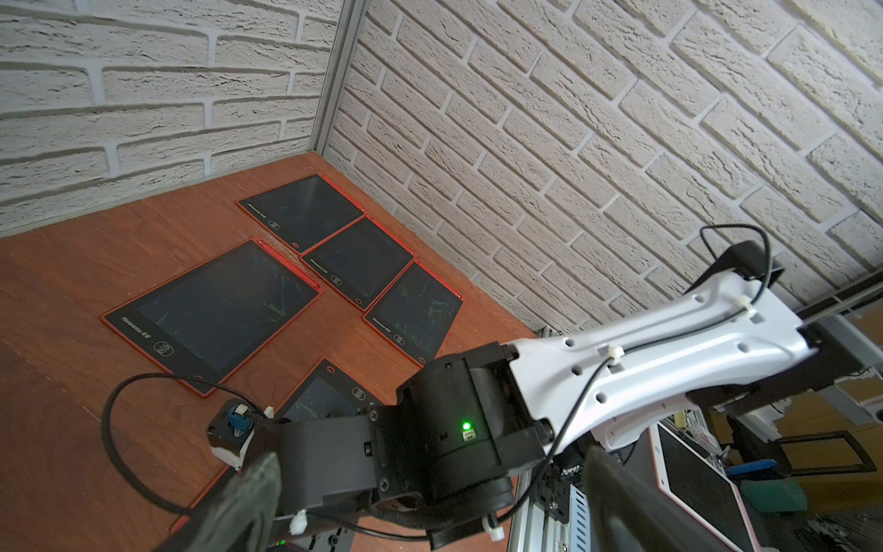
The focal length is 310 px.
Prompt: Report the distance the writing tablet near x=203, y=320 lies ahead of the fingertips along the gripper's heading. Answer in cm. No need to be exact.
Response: 27

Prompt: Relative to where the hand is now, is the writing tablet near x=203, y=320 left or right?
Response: left

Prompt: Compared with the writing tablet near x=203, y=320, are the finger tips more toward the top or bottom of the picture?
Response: bottom

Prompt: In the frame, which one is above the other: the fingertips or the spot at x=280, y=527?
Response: the fingertips

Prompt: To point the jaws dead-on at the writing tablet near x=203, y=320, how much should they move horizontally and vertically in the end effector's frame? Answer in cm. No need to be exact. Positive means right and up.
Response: [-30, -13]

